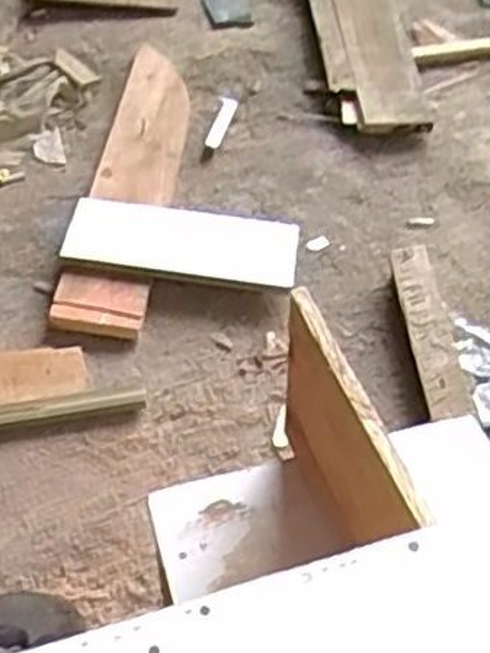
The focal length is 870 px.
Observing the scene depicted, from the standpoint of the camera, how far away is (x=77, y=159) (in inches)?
45.47

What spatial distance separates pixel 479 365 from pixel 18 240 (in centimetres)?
55.0

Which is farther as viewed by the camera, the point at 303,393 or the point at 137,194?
the point at 137,194

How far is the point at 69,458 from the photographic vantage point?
2.761 ft

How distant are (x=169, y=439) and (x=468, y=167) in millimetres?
590

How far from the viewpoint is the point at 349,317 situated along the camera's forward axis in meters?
0.995

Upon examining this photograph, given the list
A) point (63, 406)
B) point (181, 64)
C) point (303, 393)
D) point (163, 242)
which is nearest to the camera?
point (303, 393)

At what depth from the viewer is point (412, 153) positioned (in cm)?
118.5

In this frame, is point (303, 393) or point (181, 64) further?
point (181, 64)

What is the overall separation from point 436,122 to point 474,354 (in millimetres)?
421

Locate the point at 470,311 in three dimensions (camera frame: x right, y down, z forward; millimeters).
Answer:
(258, -17, 1013)

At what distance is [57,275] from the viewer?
974 mm

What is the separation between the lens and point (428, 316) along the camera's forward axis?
940mm

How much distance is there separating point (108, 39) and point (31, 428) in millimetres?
724

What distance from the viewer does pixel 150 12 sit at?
1.383 metres

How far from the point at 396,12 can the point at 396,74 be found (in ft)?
0.609

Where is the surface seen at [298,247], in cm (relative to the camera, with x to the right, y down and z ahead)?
(6.4, -9.4, 103.9)

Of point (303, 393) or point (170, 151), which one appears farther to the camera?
point (170, 151)

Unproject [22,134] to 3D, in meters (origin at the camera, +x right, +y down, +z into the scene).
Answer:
(-0.302, -0.261, 1.164)

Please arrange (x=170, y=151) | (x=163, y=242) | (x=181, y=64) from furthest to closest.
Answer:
(x=181, y=64)
(x=170, y=151)
(x=163, y=242)

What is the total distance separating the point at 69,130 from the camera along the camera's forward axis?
1187 mm

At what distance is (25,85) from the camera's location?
1.201 metres

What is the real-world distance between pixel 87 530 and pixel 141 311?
0.849 feet
